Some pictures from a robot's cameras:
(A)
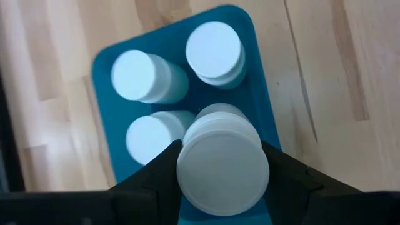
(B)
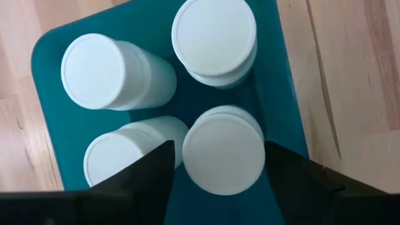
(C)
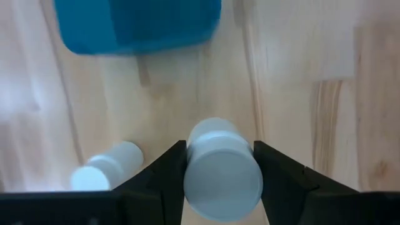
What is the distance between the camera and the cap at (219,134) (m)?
Depth: 0.104 metres.

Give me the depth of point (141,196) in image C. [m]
Its depth is about 0.046 metres.

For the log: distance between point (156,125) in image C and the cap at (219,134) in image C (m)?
That's roughly 0.137 metres.

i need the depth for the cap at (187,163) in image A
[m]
About 0.078 metres from the camera.

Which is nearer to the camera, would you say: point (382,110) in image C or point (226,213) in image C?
That's point (226,213) in image C.

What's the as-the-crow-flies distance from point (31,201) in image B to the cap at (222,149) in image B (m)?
That's roughly 0.063 metres.

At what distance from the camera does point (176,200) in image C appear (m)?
Somewhere near 0.080 metres.

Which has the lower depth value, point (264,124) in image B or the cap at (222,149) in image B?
I'd say the cap at (222,149) in image B.

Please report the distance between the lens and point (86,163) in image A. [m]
I'd say 0.245 metres.

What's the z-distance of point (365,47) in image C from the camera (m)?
0.194 metres from the camera.

